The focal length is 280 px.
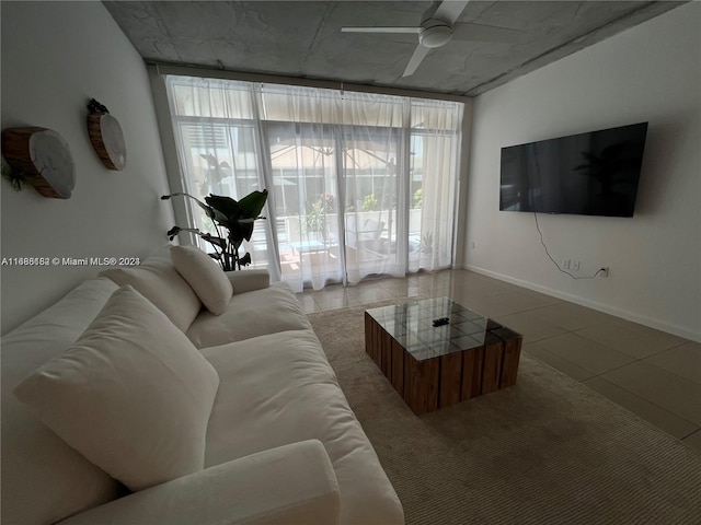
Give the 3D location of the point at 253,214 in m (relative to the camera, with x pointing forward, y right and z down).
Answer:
(2.65, -0.92, -0.45)

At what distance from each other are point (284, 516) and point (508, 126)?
4169mm

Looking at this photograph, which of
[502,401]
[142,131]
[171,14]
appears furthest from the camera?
[142,131]

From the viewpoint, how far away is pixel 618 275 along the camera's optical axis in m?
2.57

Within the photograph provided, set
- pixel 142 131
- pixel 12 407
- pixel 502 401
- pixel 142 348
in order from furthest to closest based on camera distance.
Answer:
pixel 142 131
pixel 502 401
pixel 142 348
pixel 12 407

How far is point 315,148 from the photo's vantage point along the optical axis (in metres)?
3.30

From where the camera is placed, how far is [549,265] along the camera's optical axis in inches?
124

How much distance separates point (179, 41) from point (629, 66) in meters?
3.76

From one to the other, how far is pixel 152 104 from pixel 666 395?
4.54 m

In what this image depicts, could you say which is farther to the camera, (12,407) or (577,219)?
(577,219)

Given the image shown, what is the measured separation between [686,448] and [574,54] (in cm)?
325

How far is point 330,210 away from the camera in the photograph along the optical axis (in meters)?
3.51

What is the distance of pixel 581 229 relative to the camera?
2812mm

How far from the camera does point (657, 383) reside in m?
1.71

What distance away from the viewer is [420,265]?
416 centimetres

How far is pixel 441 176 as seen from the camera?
3934 mm

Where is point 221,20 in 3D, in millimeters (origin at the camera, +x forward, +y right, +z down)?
(2078, -956, -1803)

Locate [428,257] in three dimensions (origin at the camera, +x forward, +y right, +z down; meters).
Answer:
(4.19, 1.17, -0.07)

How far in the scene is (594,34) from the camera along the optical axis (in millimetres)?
2379

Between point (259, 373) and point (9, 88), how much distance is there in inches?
57.3

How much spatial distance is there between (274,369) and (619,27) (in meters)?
3.64

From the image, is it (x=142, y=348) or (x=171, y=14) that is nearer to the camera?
(x=142, y=348)

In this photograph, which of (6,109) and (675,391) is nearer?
(6,109)
